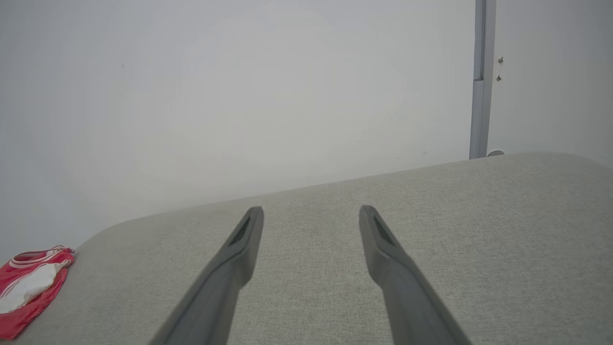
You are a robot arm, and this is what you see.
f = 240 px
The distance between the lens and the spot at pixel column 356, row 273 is 26.0 centimetres.
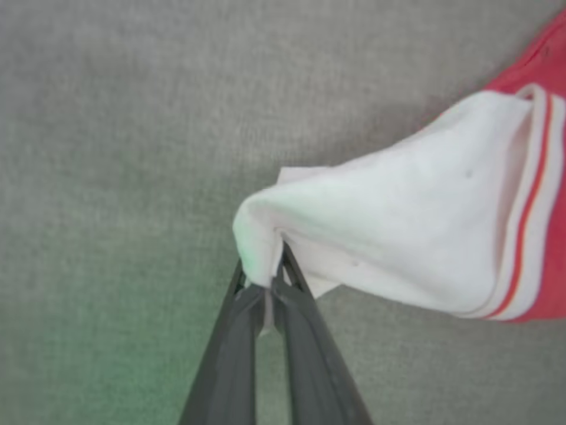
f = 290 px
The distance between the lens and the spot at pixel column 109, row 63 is 10.7 centimetres.
